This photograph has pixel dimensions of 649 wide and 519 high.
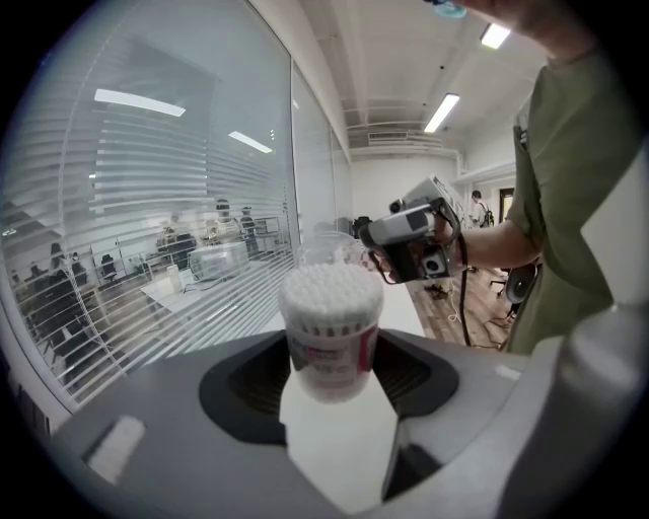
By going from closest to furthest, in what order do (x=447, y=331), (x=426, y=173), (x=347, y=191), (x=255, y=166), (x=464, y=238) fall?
(x=464, y=238), (x=255, y=166), (x=447, y=331), (x=347, y=191), (x=426, y=173)

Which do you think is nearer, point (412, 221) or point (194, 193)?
point (412, 221)

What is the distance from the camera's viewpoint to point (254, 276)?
1.840 feet

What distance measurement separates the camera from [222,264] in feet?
1.414

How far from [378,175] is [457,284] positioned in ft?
10.024

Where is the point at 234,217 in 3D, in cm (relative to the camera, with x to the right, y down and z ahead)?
(-31.3, -13.9, 47.0)

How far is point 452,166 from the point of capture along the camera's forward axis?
2958mm

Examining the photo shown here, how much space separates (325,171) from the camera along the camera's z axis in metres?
1.397

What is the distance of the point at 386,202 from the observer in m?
3.611

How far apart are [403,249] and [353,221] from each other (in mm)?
3645

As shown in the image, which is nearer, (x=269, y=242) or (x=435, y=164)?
(x=269, y=242)

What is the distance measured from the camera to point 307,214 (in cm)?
100.6

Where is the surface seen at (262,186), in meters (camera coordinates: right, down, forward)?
(-0.270, -0.305, 0.584)

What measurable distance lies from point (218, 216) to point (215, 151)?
0.688 feet

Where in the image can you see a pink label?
(331, 357)

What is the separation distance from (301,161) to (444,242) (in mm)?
984

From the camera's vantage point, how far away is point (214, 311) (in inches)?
15.34

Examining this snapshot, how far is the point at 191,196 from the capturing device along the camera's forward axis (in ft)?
1.032
